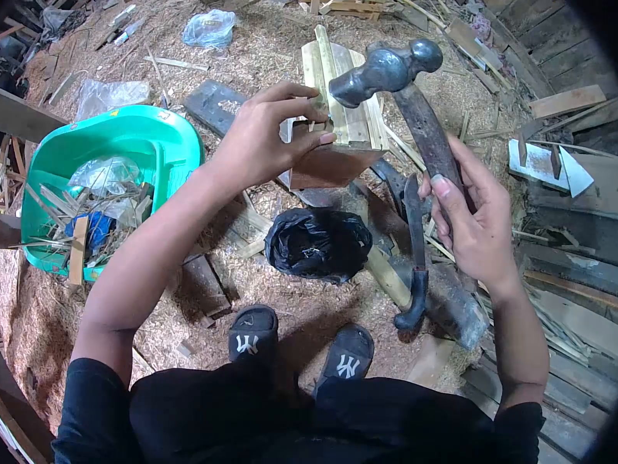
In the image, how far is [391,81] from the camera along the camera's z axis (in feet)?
0.497

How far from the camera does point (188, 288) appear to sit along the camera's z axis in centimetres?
53.7

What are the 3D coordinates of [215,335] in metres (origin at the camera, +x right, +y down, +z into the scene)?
(-0.241, 0.271, 0.542)

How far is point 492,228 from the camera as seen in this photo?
0.157 metres

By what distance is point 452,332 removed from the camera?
0.514 meters

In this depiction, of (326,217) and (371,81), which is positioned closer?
(371,81)

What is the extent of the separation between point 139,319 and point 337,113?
1.148 feet

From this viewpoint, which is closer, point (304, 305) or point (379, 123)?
point (379, 123)

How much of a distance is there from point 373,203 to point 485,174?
35.8cm

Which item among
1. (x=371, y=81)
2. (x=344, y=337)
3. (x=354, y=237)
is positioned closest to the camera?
(x=371, y=81)

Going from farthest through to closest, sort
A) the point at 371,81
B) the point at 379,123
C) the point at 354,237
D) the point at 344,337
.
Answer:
1. the point at 344,337
2. the point at 354,237
3. the point at 379,123
4. the point at 371,81

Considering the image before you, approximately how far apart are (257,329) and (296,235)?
242 millimetres

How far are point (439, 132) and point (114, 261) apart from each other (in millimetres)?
338

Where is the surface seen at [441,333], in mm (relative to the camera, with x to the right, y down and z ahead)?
(377, 277, 548)

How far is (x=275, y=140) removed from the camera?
22.1cm

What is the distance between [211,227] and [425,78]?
90.3 centimetres

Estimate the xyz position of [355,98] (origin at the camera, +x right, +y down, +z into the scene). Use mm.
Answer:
(43, -119, 185)

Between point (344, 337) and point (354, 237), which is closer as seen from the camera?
point (354, 237)

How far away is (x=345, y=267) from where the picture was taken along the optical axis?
1.588 feet

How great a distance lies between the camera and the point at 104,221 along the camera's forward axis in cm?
40.7

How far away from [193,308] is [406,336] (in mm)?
562

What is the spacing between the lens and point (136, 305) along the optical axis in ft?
0.651

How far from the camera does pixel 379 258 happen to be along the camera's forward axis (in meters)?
0.496
